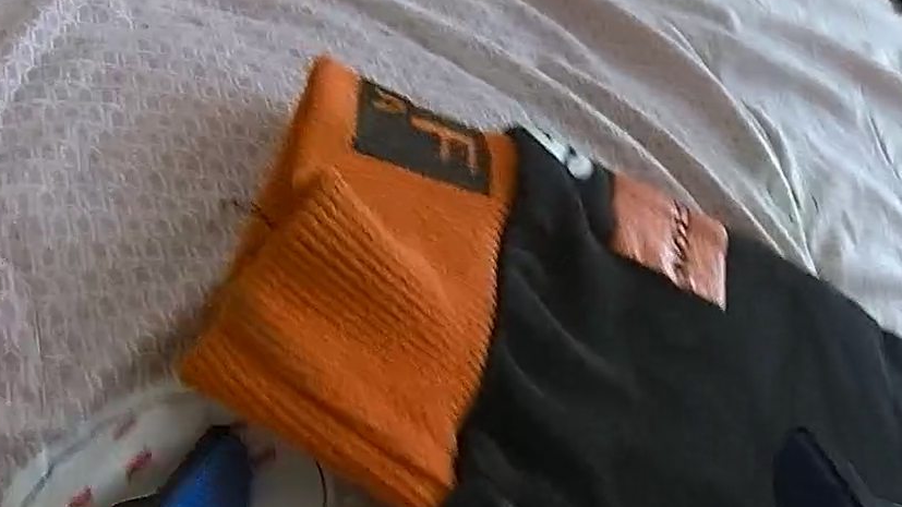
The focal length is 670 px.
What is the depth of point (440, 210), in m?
0.132
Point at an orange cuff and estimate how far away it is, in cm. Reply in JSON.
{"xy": [358, 325], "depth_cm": 11.0}
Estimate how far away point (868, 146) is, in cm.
30.0
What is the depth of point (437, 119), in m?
0.146
